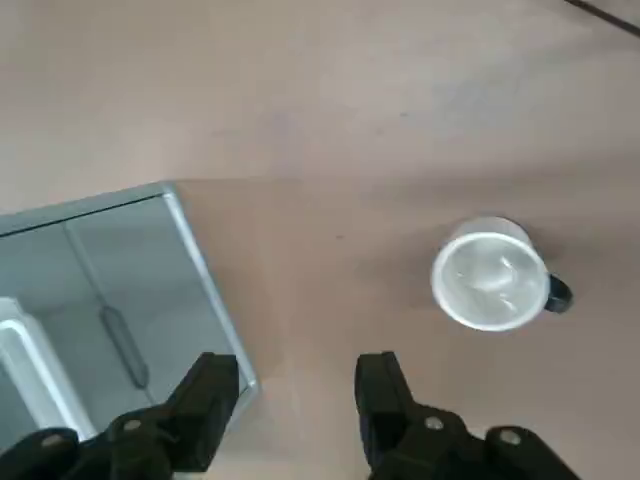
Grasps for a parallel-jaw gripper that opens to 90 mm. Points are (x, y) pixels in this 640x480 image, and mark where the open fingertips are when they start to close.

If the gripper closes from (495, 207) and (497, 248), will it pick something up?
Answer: Yes

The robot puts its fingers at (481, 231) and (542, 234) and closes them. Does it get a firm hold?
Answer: No

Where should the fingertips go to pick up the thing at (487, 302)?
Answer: [[413, 261], [471, 270]]

